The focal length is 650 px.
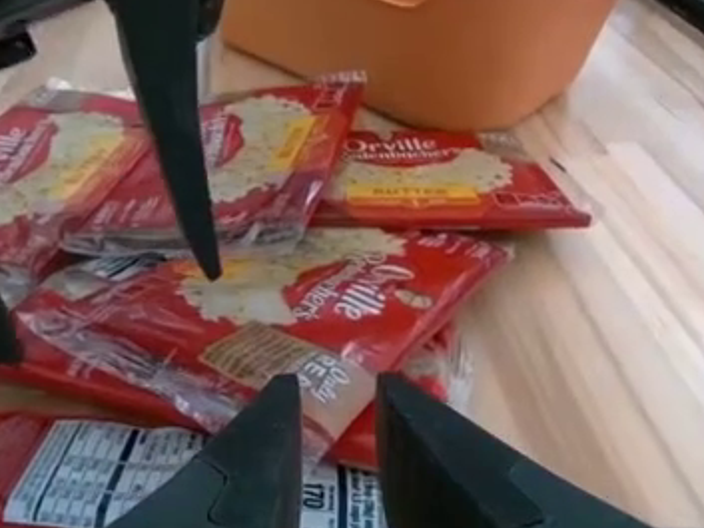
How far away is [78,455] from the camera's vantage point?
6.68 inches

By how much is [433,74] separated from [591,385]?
19.5 cm

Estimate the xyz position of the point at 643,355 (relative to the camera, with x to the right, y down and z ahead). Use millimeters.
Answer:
(118, 38, 275)

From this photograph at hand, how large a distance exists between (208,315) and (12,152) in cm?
19.5

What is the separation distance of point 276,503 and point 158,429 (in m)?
0.13

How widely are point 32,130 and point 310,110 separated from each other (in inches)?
6.14

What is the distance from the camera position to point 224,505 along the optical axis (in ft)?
0.20

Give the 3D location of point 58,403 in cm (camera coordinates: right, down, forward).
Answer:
(-9.0, 4.3, 18.9)

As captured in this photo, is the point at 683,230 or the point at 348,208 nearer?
the point at 348,208

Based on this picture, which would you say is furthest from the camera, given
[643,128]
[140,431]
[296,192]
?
[643,128]

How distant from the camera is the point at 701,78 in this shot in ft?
1.57

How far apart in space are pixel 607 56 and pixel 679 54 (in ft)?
0.19

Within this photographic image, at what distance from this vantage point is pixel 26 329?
0.660ft

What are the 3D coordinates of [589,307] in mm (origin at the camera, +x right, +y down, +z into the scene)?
(103, 20, 294)

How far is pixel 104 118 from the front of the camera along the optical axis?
360mm

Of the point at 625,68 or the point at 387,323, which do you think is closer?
the point at 387,323

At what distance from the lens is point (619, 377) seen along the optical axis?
265mm

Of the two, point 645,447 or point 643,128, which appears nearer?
point 645,447

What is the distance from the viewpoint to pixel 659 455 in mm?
239

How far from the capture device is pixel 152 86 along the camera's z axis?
0.480 ft

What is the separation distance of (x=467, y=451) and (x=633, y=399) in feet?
0.67

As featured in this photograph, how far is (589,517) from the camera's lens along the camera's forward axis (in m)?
0.06

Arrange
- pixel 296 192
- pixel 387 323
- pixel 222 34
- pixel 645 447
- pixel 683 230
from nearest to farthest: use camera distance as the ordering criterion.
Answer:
pixel 387 323 → pixel 645 447 → pixel 296 192 → pixel 683 230 → pixel 222 34
